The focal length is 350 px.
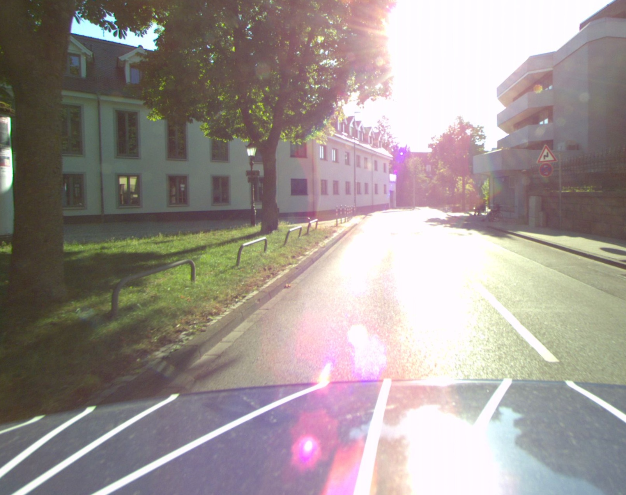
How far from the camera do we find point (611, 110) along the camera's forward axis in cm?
1846

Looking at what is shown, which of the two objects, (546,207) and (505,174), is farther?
(505,174)

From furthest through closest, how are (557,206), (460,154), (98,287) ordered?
1. (460,154)
2. (557,206)
3. (98,287)

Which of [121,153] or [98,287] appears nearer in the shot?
[98,287]

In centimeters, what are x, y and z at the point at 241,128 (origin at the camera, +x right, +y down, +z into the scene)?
(-307, -551, 1673)

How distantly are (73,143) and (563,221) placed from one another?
25.0 meters

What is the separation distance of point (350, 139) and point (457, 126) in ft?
38.4

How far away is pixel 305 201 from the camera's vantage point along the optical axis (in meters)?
27.8

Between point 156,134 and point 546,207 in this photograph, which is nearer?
point 546,207

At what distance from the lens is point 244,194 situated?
2586 cm

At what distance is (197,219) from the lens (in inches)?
978

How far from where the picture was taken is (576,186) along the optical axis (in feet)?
39.0

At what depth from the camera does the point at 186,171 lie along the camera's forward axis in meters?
24.7

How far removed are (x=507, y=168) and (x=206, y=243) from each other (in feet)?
60.2

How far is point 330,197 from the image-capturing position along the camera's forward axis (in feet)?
99.5

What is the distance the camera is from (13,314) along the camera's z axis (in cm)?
504

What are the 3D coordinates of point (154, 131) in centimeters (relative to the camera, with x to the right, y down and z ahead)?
(-918, -707, 2308)

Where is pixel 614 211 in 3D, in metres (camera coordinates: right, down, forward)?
(9.62, -1.05, 9.59)

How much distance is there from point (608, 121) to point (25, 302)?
2723 centimetres

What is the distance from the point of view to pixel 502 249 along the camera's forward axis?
9.93 metres

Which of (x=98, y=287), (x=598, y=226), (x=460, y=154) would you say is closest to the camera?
(x=98, y=287)

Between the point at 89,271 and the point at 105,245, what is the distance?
4.74m

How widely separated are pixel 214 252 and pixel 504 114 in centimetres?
3192
